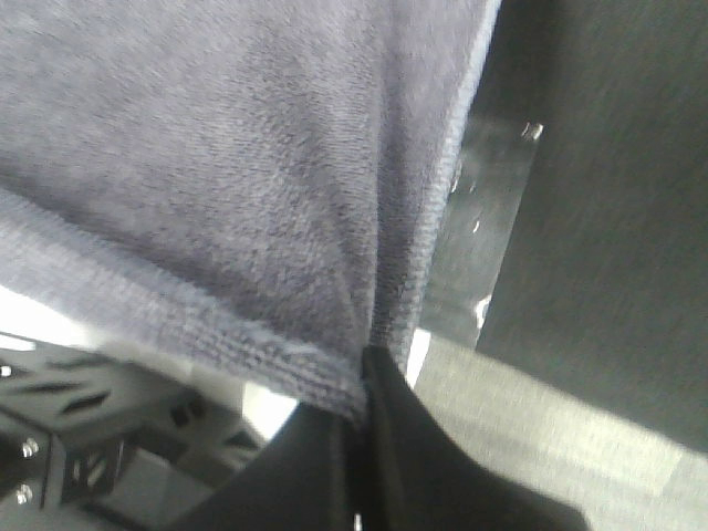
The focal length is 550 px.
2.2 in — is pixel x=397, y=478 closer than that to the camera?
[A] No
[B] Yes
[A] No
How much distance separates the camera from pixel x=695, y=186?
[A] 16.2 in
[B] 6.2 in
[C] 10.0 in
[D] 26.3 in
[C] 10.0 in
Answer this for the image: pixel x=419, y=505 closer to the camera than pixel x=605, y=139?
[A] Yes
[B] No
[A] Yes
Find the depth of pixel x=0, y=323.
[A] 20.5 in
[B] 72.0 in
[C] 47.3 in
[D] 31.1 in
[A] 20.5 in
Tell me whether pixel x=60, y=472 is closer to the camera than pixel x=204, y=425.
[A] No
[B] Yes
[B] Yes
What is the Euclidean distance between pixel x=419, y=505 and pixel x=60, y=472?
[A] 14.2 in
[B] 7.2 in
[C] 10.1 in
[A] 14.2 in
